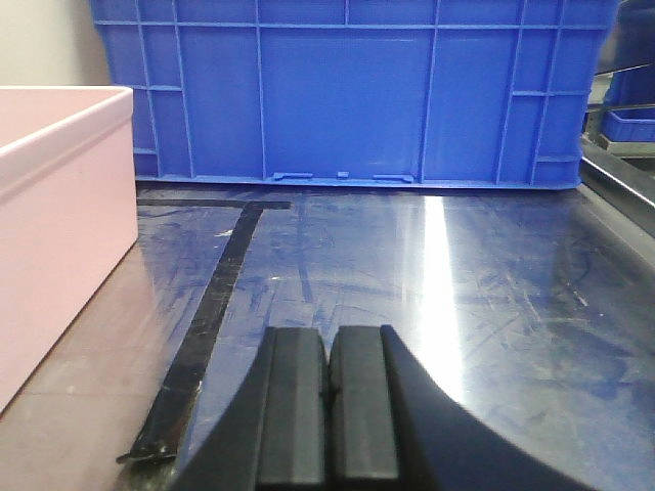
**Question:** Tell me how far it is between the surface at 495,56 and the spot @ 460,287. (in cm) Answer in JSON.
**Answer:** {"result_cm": 20}

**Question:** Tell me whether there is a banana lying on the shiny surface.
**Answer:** No, there is no banana on the shiny surface.

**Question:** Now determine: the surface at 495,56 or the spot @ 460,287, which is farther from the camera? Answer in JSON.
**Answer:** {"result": "surface at 495,56"}

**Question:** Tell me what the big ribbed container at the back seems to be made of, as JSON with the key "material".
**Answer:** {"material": "plastic"}

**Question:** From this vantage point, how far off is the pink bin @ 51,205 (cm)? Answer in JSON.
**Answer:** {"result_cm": 24}

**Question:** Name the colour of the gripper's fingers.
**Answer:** Black

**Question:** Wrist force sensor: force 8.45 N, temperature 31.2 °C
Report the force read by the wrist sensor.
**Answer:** 8.45 N

